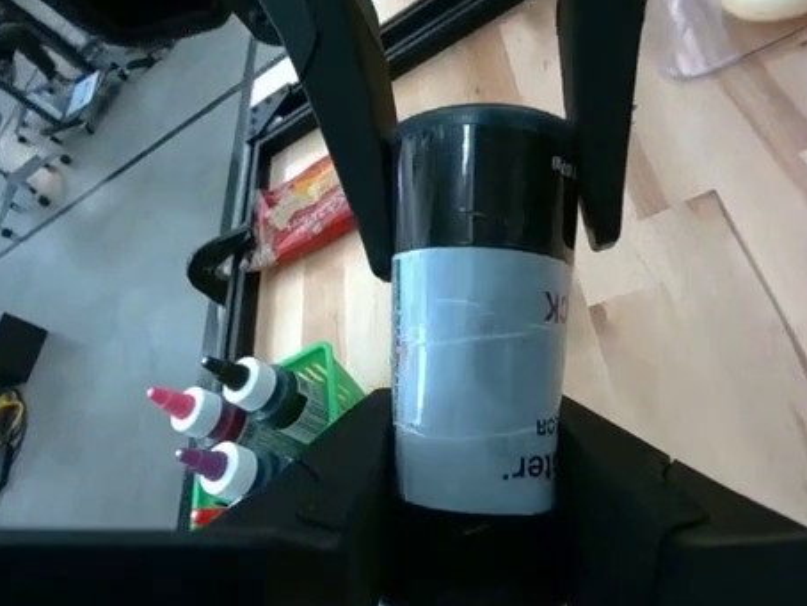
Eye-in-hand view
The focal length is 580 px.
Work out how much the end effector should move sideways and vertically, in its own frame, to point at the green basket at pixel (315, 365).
Left by 7.2 cm / down by 10.1 cm.

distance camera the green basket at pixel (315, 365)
Around 35.9 cm.

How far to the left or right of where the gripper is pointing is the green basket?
Left by 7.2 cm.

